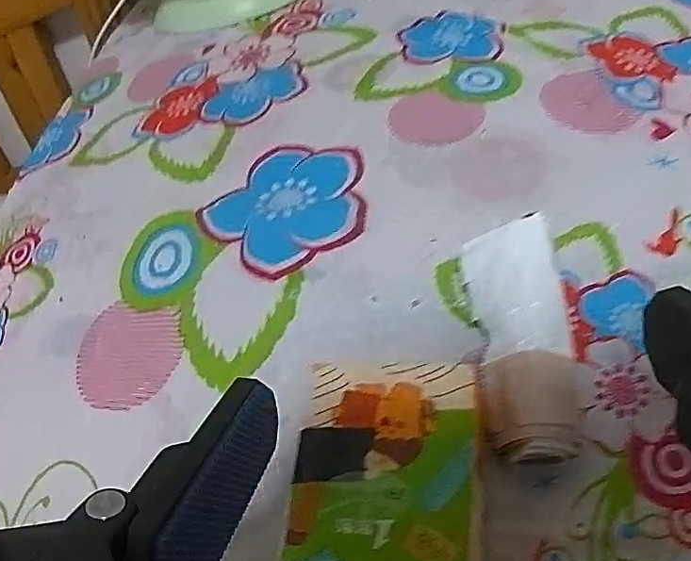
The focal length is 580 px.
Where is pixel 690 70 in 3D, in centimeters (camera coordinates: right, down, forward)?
(20.5, -12.7, 28.9)

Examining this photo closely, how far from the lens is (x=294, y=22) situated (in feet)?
1.414

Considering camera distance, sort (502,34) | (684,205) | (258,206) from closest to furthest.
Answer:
(684,205)
(258,206)
(502,34)

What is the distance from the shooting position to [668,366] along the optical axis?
8.7 cm

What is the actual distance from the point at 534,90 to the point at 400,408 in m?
0.215

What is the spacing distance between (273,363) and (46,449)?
0.110 metres

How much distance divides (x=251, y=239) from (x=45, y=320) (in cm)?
11.6

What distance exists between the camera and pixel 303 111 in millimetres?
335

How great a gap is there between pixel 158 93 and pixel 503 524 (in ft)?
1.193

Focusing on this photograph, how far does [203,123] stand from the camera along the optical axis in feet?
1.151

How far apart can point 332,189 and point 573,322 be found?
0.440 feet

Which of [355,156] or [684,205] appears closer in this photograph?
[684,205]

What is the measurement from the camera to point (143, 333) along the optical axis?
9.71 inches

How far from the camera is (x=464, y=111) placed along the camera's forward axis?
0.300 meters

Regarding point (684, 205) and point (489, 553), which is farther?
point (684, 205)

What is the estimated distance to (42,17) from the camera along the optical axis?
580 millimetres

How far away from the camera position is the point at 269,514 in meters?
0.182

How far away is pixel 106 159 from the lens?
0.350m

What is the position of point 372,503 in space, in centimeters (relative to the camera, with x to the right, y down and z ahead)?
(0.5, 6.1, 15.2)

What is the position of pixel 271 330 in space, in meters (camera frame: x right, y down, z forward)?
(-0.030, 0.020, 0.232)

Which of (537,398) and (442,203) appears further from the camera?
(442,203)

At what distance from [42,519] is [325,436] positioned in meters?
0.130

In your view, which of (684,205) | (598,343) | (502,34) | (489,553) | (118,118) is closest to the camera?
(489,553)
